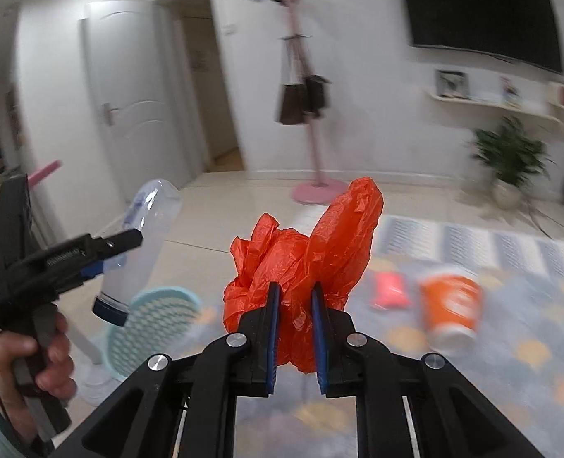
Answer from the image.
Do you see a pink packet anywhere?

yes

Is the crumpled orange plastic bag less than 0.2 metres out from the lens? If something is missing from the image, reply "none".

yes

